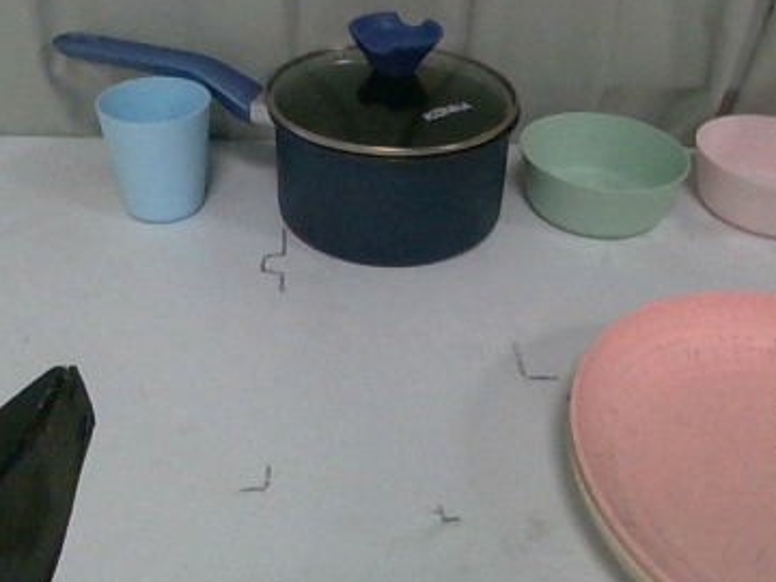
- left or right of the gripper, the pink plate near (680, 391)?
- The lateral correction needed for the pink plate near (680, 391) is to the right.
- Which way in the onboard image, up or down, gets the tool pointing at the pink plate near (680, 391)?
- Judging by the wrist camera, the tool tip reaches alignment with the pink plate near (680, 391) by moving down.
- Give me the depth of the pink plate near (680, 391).
- The distance between the lens and the pink plate near (680, 391) is 44.8 cm.
